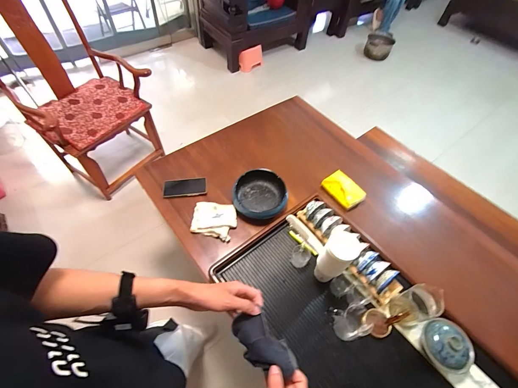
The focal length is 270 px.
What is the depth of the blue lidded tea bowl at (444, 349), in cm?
69.3
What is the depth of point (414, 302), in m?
0.679
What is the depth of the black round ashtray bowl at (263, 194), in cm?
100.9
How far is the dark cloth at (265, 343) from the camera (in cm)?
45.6
